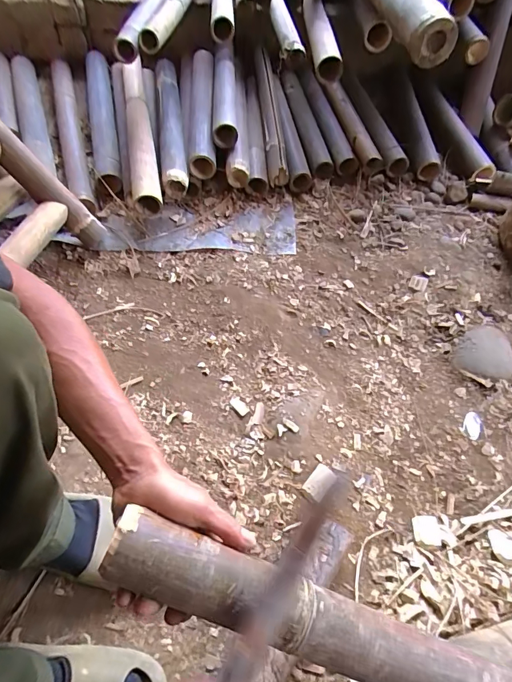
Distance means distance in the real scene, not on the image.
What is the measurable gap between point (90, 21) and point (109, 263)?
817mm

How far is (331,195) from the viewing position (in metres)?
1.026

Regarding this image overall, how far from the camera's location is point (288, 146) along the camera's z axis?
3.386 ft

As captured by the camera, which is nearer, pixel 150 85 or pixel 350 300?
pixel 350 300

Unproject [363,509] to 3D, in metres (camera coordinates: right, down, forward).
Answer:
(0.168, 0.265, 0.632)

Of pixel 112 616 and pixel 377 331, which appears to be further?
pixel 377 331

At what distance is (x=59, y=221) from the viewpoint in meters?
0.781

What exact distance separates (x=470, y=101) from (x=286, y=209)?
0.699 metres

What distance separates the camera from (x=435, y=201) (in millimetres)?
1032

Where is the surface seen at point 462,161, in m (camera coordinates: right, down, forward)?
(0.627, -0.545, 1.220)

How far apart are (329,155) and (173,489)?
0.981 m

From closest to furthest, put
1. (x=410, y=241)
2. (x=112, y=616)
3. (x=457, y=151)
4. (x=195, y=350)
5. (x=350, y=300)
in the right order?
(x=112, y=616), (x=195, y=350), (x=350, y=300), (x=410, y=241), (x=457, y=151)

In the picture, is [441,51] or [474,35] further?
[474,35]

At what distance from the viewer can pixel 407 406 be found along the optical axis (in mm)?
726

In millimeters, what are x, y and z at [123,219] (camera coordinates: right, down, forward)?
(-305, -280, 928)

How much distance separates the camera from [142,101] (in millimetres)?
997

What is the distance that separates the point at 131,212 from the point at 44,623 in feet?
2.558

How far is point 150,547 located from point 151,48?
93.0 cm

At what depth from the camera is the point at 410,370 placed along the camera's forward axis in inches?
30.65

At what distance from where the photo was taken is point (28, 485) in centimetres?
35.1

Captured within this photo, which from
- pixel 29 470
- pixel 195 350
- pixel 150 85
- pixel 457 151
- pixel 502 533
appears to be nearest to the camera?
pixel 29 470

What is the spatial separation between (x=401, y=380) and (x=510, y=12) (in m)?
1.183

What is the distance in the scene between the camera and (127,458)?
0.363m
